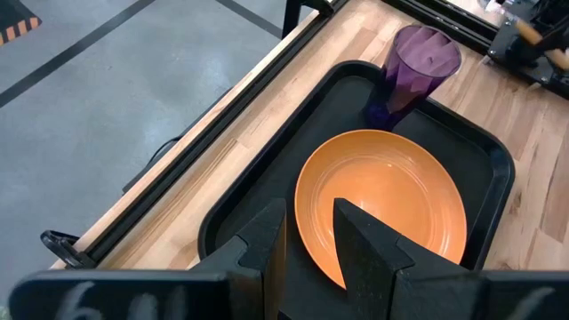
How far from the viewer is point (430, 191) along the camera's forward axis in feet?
1.480

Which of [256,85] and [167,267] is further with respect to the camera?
[256,85]

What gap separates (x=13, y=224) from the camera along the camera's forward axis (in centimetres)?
117.6

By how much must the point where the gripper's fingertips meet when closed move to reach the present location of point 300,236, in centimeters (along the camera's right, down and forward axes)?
(1.1, 8.7, 30.6)

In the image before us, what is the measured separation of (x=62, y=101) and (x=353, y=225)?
5.836ft

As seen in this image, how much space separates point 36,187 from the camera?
1241mm

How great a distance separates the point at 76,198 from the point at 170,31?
1.040 metres

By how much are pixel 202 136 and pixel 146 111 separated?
115.9 cm

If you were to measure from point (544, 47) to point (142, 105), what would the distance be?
4.990 feet

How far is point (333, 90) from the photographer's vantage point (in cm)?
53.1

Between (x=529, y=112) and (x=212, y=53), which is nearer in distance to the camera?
(x=529, y=112)

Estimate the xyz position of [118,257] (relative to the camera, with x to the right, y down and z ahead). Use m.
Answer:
(-0.227, 0.128, 0.385)

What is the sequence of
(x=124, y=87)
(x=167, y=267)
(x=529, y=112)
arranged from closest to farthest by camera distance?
1. (x=167, y=267)
2. (x=529, y=112)
3. (x=124, y=87)

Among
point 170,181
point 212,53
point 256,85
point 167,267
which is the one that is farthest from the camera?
point 212,53

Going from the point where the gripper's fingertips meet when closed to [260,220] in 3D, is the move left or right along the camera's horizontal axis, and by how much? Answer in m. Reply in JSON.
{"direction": "left", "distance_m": 0.018}

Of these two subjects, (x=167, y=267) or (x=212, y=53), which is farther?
(x=212, y=53)

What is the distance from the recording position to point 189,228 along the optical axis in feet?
1.343

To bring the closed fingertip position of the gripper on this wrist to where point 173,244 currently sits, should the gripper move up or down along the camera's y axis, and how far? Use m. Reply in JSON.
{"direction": "down", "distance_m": 0.094}

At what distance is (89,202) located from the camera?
1.241 metres

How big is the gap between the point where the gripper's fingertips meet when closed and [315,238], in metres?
0.308

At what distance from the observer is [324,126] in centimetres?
49.7

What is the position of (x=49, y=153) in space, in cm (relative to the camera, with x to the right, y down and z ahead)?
(-108.8, -4.2, 130.5)

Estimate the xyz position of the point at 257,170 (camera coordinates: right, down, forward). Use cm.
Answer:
(-4.4, 1.2, 43.9)

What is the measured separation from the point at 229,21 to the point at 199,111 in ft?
2.149

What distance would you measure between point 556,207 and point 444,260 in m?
0.590

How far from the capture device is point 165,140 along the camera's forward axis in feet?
4.551

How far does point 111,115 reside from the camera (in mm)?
1413
